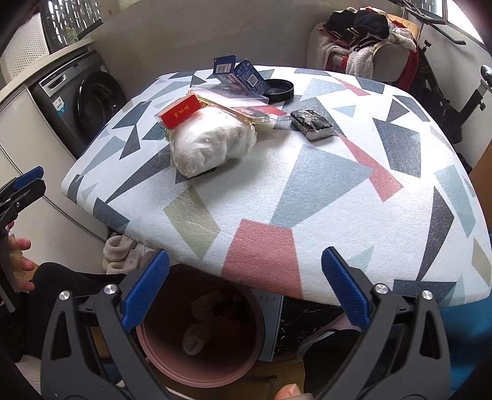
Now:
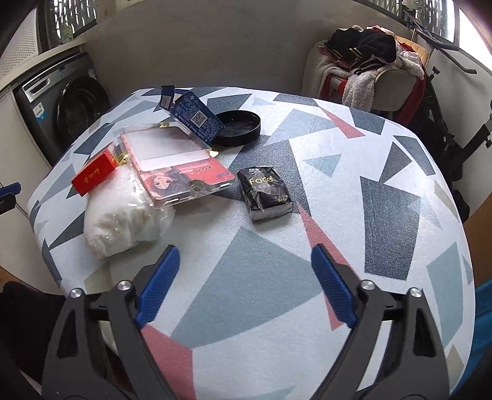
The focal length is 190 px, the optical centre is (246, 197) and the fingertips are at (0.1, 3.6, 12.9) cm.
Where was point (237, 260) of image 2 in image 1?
[307, 162]
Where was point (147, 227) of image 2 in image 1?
[241, 140]
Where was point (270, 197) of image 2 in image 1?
[319, 123]
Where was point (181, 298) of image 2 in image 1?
[272, 193]
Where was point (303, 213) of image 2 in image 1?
[341, 136]
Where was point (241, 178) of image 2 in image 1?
[295, 116]
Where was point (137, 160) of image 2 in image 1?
[218, 103]
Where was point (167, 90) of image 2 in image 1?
[225, 59]
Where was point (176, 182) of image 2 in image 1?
[257, 112]
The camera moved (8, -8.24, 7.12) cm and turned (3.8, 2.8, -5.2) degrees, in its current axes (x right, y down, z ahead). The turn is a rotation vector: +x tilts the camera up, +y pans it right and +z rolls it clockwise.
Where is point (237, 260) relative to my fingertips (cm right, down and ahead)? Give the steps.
Same point in image 1: (307, 162)
Lens distortion: small
Corrected for the turn = (307, 162) rotated by (-3.8, -2.8, 5.2) degrees = (299, 180)
Disparity in y = 180 - 260 = -80 px
Pixels from centre = 180 - 197 = -17 px
Depth = (focal length * move down - pixels from centre * move ahead) / disparity = (190 * (-8.24) - (-17) * 7.12) / (-80) = (-1565.6 - (-121.04)) / (-80) = -1444.56 / (-80) = 18.1 cm
Right of the camera: about -0.9 cm
Down from the camera: about 6.3 cm
From the fingertips = (right, down, depth) - fingertips = (-0.9, 6.3, 18.1) - (0.1, 3.6, 12.9) = (-1.0, 2.7, 5.2) cm
Would the fingertips close on that exact spot? no
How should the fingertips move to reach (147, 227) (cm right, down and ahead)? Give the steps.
Same point in image 1: (241, 140)
Lens distortion: too large to triangulate
Depth by eye: about 15.8 cm
Right of the camera: about -9.2 cm
Down from the camera: about 2.8 cm
From the fingertips = (right, down, depth) - fingertips = (-9.2, 2.8, 15.8) - (0.1, 3.6, 12.9) = (-9.3, -0.8, 2.9) cm
Would the fingertips close on that exact spot? no
